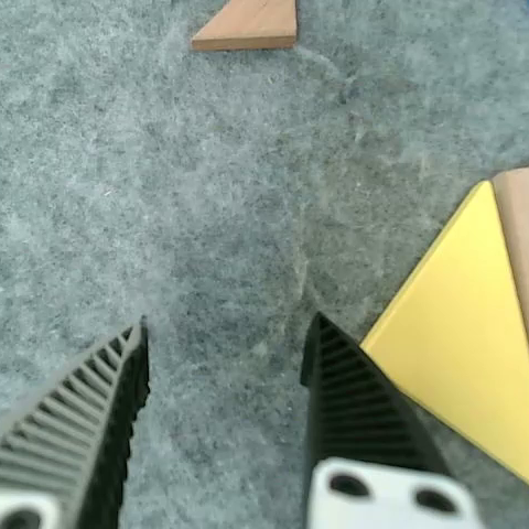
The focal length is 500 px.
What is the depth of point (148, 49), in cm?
15.9
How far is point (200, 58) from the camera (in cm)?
15.7
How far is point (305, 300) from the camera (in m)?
0.15
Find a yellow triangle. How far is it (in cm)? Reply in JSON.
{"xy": [470, 320], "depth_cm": 14.3}
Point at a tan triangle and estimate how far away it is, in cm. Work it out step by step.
Pixel: (249, 27)
Opposite edges: (204, 26), (297, 23)
Size in the image = sqrt((297 - 204)^2 + (26 - 23)^2) = 93 px
Real size: about 2.8 cm
Depth = focal length * real size / size in the image = 500 * 2.8 / 93 = 15.1 cm
